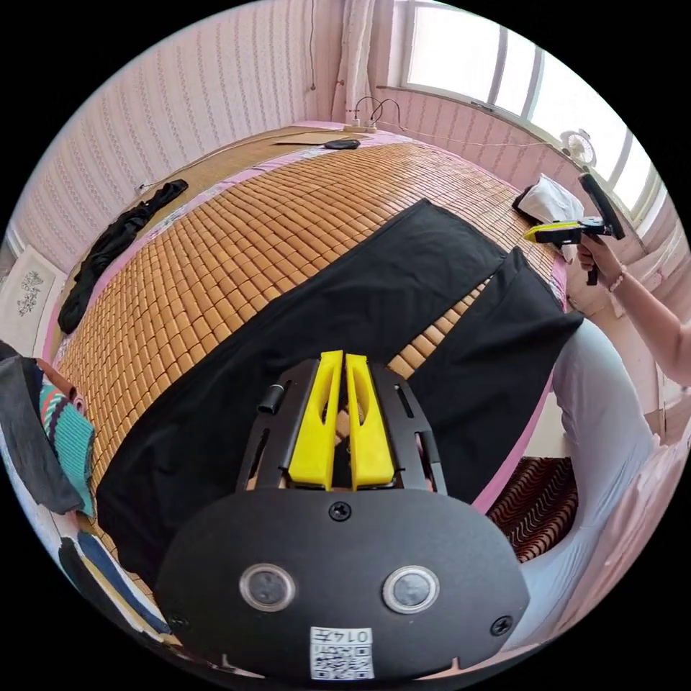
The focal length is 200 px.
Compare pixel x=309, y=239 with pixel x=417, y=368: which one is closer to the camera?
pixel x=417, y=368
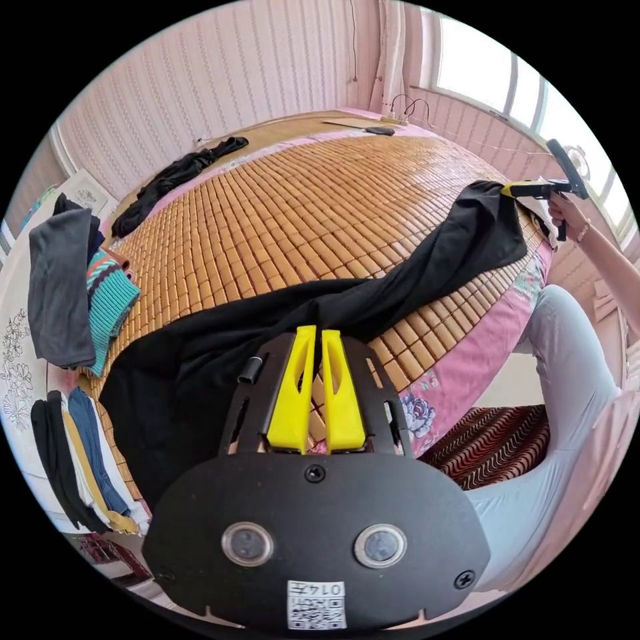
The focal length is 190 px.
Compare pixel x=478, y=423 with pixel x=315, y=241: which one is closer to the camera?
pixel x=315, y=241
